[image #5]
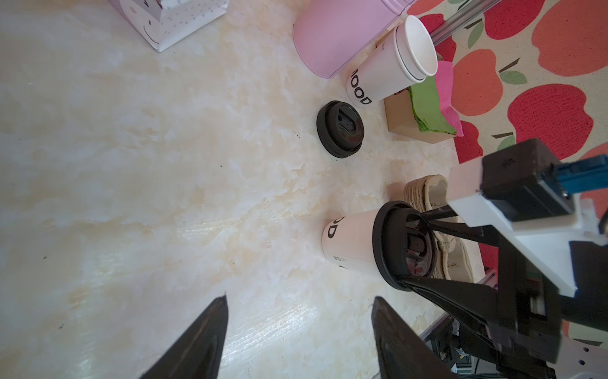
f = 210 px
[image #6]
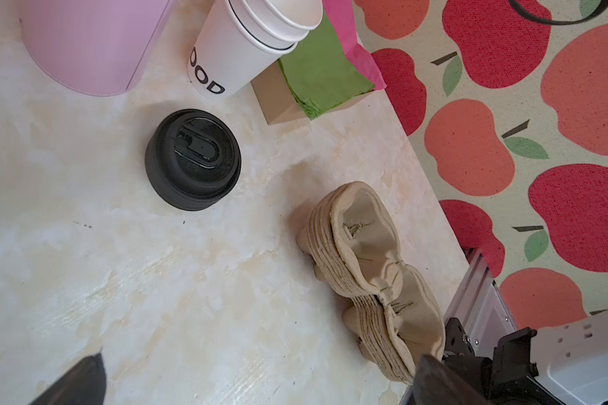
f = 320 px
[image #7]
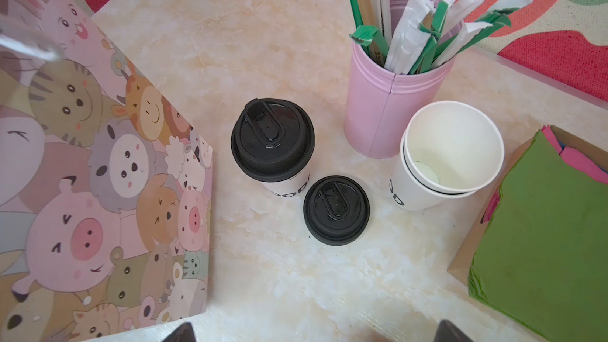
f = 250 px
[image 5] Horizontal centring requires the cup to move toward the left.
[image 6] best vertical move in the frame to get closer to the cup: up
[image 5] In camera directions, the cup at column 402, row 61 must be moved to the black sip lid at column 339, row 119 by 85 millimeters to the left, 68 millimeters down and 36 millimeters forward.
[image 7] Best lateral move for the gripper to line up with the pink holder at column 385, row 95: right.
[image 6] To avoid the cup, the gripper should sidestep right.
